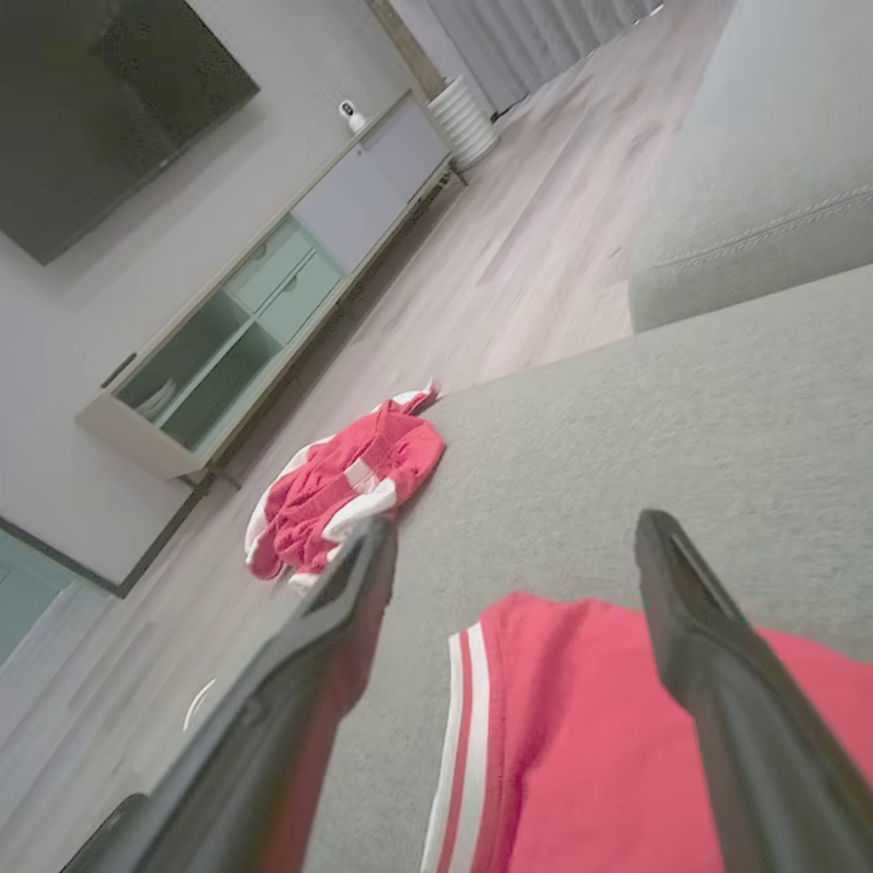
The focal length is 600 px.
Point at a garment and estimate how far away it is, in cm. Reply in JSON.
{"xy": [354, 474], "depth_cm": 45.0}
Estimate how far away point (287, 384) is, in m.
2.678
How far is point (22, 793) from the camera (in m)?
1.585
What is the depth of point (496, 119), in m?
3.813
